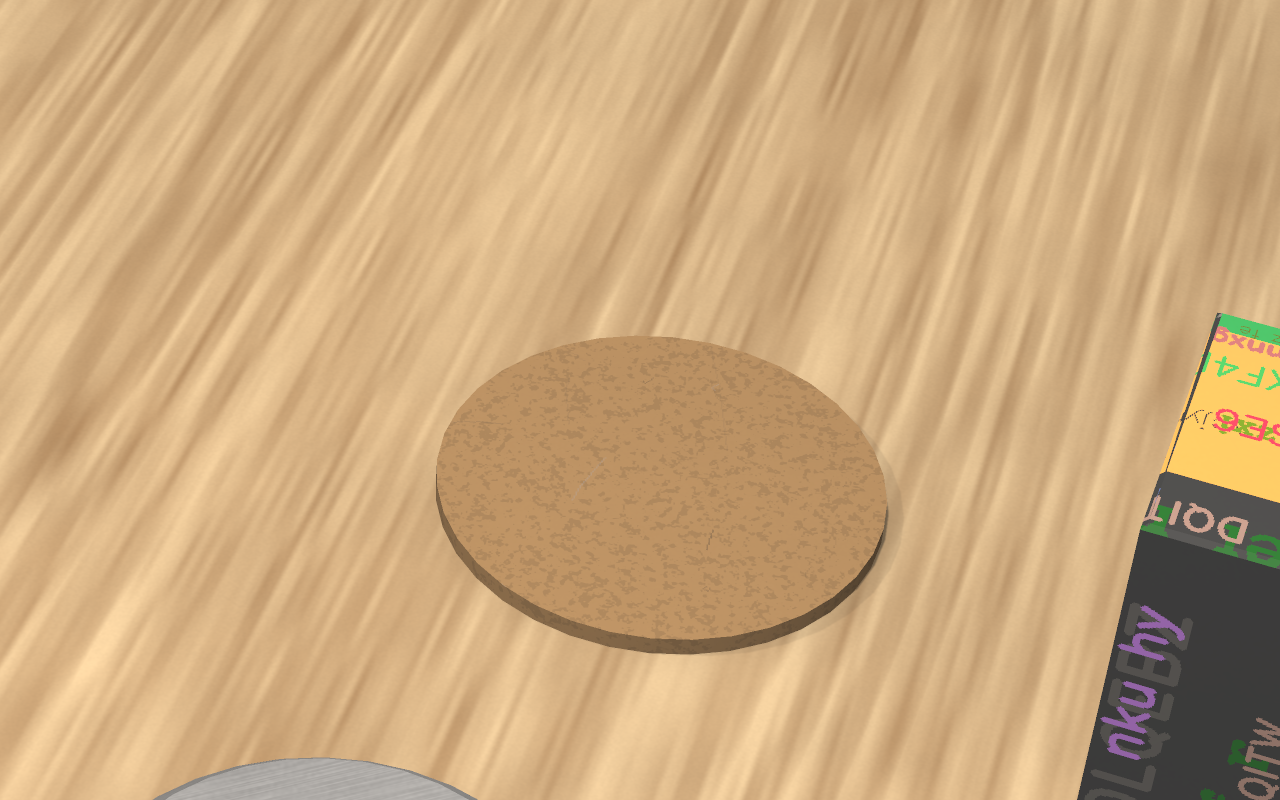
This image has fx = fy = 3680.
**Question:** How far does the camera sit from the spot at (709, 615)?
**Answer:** roughly 71.4 centimeters

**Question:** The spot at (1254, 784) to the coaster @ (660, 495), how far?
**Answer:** roughly 25.3 centimeters

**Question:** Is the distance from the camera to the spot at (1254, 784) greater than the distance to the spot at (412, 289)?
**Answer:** no

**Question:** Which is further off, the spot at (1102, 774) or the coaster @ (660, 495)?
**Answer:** the coaster @ (660, 495)

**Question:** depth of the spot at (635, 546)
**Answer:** roughly 72.7 centimeters

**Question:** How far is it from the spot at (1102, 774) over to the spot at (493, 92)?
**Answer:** roughly 37.0 centimeters

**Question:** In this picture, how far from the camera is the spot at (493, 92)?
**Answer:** roughly 84.5 centimeters

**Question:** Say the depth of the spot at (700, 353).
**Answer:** roughly 77.4 centimeters

